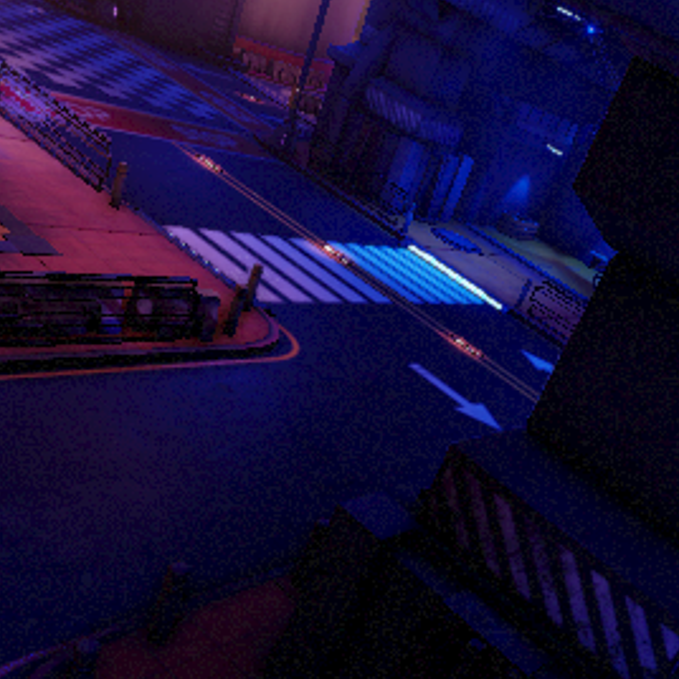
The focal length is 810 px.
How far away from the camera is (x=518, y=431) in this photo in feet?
25.7

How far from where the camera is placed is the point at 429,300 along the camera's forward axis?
25.3m

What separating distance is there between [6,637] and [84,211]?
43.6 feet

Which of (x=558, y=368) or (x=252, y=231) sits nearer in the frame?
(x=558, y=368)

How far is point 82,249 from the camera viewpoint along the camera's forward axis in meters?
18.8

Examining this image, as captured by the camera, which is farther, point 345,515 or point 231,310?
point 231,310

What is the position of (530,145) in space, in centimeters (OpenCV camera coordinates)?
(851, -811, 3643)

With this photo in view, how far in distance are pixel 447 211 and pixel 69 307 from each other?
72.4 ft

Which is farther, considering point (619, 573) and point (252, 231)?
point (252, 231)

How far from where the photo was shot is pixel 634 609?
654cm

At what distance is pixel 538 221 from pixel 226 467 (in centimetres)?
3030

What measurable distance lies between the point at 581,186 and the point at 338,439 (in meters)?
9.36

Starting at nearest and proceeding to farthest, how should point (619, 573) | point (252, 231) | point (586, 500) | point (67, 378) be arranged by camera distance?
point (619, 573)
point (586, 500)
point (67, 378)
point (252, 231)

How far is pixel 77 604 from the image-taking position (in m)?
9.75

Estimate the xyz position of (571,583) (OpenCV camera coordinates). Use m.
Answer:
(2.12, 2.25, 6.97)

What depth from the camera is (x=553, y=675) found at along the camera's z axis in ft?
22.4

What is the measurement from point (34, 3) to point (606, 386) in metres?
40.3

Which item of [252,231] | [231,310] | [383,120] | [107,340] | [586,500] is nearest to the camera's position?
[586,500]

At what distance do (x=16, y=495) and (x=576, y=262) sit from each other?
31689 mm

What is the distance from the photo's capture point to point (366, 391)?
17784mm

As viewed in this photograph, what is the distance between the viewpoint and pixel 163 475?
1265 cm

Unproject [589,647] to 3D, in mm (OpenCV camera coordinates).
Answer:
(2283, 2833, 6848)

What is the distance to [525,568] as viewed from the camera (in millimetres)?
7303
